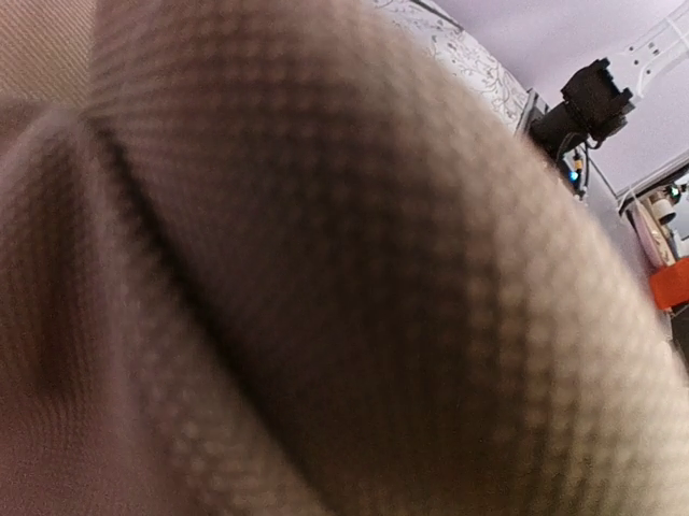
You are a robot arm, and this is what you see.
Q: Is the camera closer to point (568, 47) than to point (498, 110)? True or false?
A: false
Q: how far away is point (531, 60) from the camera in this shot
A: about 0.55 m
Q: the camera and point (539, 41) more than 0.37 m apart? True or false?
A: true
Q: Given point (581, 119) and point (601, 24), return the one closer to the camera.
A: point (581, 119)
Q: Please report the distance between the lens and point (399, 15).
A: about 0.41 m
